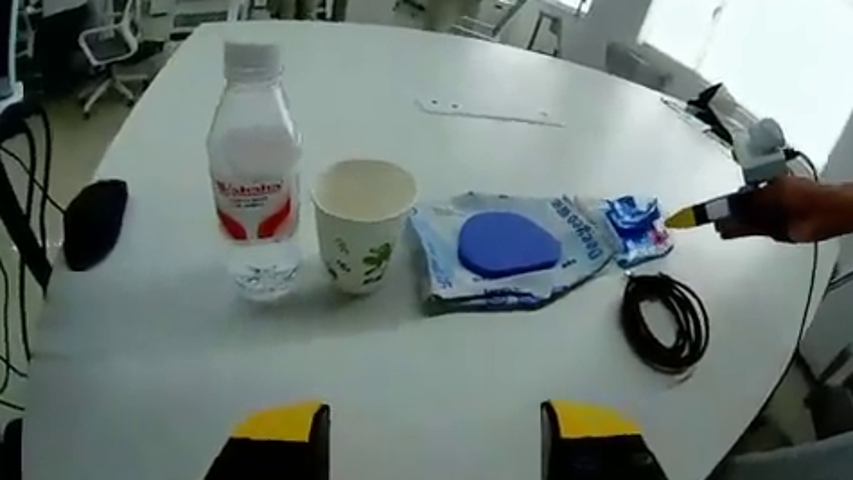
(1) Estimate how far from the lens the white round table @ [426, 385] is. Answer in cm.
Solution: 24.0cm
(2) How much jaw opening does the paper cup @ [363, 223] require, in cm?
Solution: 5.5cm
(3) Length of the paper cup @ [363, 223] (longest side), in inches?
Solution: 3.8in
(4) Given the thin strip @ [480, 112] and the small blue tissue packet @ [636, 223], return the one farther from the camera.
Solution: the thin strip
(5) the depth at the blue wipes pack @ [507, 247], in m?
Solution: 0.344m
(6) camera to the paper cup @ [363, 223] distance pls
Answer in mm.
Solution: 221mm
